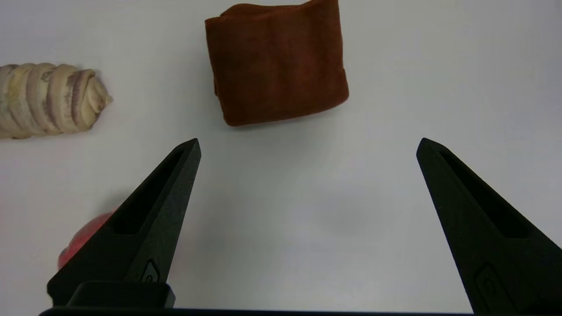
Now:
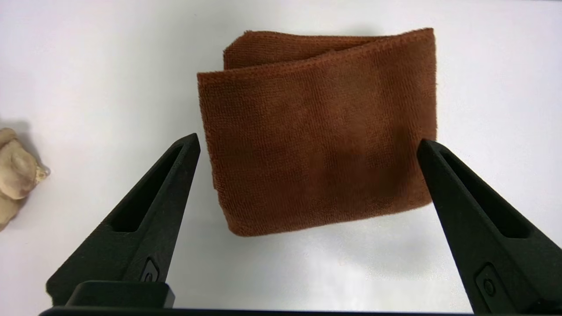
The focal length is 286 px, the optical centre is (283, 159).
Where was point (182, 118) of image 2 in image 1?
[196, 64]
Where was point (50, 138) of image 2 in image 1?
[112, 79]
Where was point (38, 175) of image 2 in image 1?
[107, 100]
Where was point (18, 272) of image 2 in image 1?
[93, 162]
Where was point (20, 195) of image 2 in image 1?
[98, 110]
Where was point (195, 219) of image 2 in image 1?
[204, 126]
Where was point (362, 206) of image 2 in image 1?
[303, 98]
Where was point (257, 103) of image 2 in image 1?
[238, 36]
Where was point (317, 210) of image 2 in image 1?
[276, 101]
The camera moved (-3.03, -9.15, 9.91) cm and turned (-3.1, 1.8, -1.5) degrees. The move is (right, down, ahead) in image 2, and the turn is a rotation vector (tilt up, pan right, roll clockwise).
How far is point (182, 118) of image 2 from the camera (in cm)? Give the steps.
Match in image 1: (196, 64)
Lens distortion: small
Corrected for the turn = (196, 64) rotated by (3.1, -1.8, 1.5) degrees = (187, 43)
Parallax in y = 43 - 118 = -75 px
Pixels from centre = 43 - 159 = -116 px
Depth = (focal length * move down - pixels from centre * move ahead) / parallax = (286 * (-9.15) - (-116) * 9.91) / (-75) = (-2616.9 - (-1149.56)) / (-75) = -1467.34 / (-75) = 19.6 cm
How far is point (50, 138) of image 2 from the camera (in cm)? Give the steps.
Match in image 1: (112, 79)
Lens distortion: small
Corrected for the turn = (112, 79) rotated by (3.1, -1.8, 1.5) degrees = (99, 55)
Parallax in y = 55 - 138 = -83 px
Pixels from centre = 55 - 159 = -104 px
Depth = (focal length * move down - pixels from centre * move ahead) / parallax = (286 * (-9.15) - (-104) * 9.91) / (-83) = (-2616.9 - (-1030.64)) / (-83) = -1586.26 / (-83) = 19.1 cm
